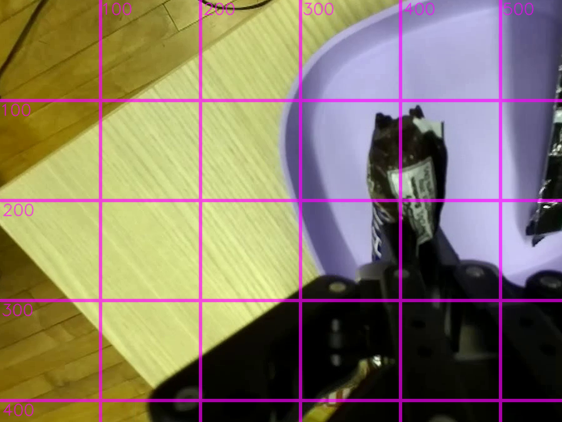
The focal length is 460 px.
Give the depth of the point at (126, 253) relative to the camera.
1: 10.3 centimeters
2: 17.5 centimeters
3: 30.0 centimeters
3
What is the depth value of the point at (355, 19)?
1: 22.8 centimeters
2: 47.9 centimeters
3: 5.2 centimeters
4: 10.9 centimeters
1
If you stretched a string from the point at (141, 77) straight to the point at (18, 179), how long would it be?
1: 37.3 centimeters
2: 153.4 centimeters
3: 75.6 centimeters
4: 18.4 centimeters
3
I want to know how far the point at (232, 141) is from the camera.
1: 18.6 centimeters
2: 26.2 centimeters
2
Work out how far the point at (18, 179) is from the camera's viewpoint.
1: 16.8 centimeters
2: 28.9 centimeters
2
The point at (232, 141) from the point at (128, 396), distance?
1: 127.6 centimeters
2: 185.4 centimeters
1
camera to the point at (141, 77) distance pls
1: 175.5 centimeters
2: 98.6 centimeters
2
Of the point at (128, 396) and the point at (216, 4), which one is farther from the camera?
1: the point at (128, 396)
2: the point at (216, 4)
1
